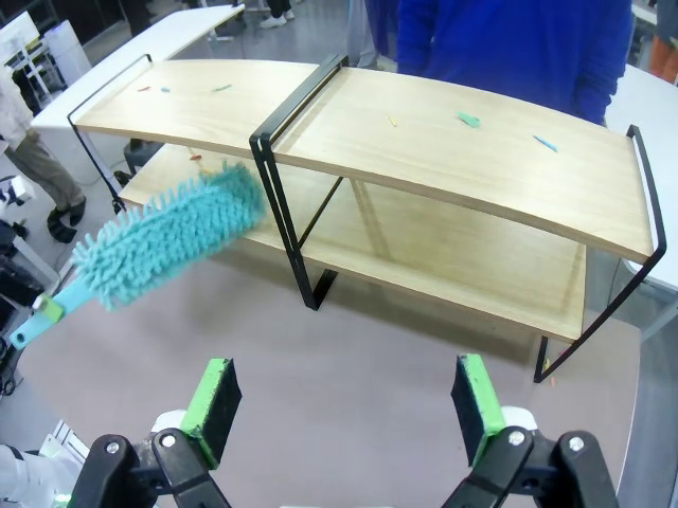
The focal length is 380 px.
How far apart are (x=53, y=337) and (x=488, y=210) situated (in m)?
0.87

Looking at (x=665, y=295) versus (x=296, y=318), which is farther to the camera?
(x=665, y=295)

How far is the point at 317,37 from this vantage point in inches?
109.95

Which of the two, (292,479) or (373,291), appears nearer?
(292,479)

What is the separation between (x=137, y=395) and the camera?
58.9 cm

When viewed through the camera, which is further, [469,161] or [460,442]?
[460,442]

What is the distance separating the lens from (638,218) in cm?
29.5

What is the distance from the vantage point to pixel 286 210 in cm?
45.4

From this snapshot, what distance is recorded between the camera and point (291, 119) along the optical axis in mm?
397

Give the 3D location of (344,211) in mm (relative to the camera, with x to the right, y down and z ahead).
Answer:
(8, -76, 569)

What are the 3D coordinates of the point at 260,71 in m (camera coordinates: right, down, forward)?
(-0.116, -0.276, 0.499)

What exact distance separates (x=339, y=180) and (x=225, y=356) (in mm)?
354

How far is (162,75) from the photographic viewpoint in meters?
0.54

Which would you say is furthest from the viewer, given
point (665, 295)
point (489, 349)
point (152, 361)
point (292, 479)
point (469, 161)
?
point (665, 295)

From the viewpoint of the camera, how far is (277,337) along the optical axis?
0.64 metres

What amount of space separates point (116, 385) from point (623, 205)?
0.81m

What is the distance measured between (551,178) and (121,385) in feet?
2.42

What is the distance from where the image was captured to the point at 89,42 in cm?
398.0

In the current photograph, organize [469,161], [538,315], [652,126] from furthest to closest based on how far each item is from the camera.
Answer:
[652,126], [538,315], [469,161]

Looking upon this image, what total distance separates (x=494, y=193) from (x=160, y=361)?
606mm

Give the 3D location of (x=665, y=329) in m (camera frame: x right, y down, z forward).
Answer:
(1.494, 0.312, 1.266)

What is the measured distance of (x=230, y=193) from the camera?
527 millimetres

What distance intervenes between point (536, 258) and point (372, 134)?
292 millimetres
